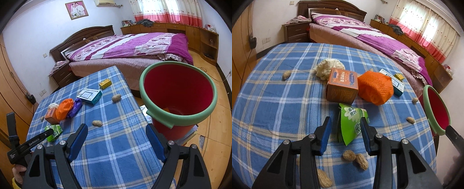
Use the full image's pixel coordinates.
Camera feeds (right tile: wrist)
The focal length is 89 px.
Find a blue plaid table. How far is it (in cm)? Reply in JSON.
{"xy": [275, 101], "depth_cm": 13.0}
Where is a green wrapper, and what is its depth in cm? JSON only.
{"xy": [352, 123], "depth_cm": 12.0}
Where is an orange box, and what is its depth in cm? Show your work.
Pixel: (342, 85)
Edges: (327, 83), (358, 89)
Size in the image = √((358 - 327)² + (89 - 83)²) = 32 px
True size ≈ 4.8 cm
Depth = focal length × true size / size in the image = 89 × 4.8 / 32 = 13.3 cm
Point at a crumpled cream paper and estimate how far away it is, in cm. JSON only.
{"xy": [327, 67], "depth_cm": 17.1}
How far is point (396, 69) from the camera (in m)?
0.337
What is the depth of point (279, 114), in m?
0.119
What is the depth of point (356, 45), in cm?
76.9
